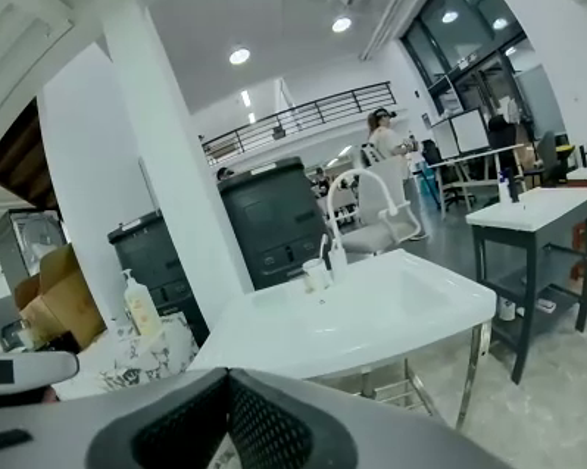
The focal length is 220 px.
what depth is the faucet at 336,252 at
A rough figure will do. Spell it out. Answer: Seven hundred seventy-five millimetres
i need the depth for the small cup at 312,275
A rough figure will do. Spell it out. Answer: Seven hundred sixty-seven millimetres
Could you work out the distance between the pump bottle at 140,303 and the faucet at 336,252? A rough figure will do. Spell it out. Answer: Seven hundred ninety-eight millimetres
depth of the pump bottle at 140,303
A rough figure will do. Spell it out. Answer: Seven hundred thirty-two millimetres
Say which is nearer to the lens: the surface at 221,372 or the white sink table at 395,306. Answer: The surface at 221,372
